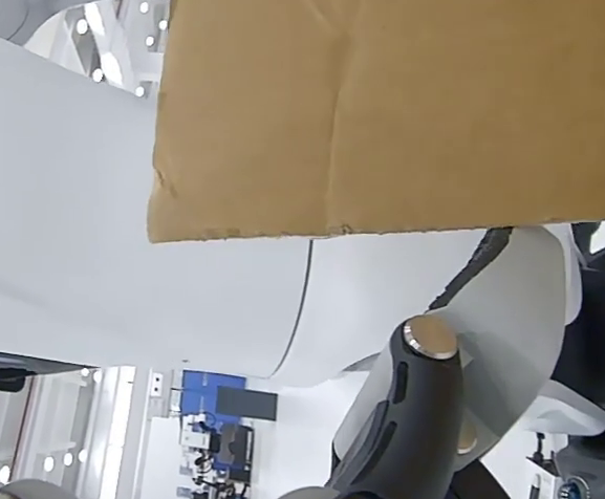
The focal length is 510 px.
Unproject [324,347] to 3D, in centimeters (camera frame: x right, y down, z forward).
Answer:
(1.1, 6.9, 36.3)

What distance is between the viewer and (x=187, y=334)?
34.4 cm

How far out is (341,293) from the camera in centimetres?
35.1

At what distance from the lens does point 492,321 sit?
0.312 ft

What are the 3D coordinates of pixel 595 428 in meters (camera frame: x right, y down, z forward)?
(0.354, 0.221, 0.706)

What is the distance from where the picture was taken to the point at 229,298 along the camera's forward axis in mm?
344

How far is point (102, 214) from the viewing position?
12.62 inches

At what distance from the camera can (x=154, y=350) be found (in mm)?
344

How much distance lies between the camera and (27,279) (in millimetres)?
292

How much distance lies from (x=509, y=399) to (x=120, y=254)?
0.276 metres

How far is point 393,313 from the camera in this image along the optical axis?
34.8cm

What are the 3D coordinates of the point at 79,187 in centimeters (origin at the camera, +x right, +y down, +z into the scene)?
(-15.2, -3.8, 31.8)

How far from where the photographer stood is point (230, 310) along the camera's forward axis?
34.6cm

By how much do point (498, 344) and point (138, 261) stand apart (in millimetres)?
272
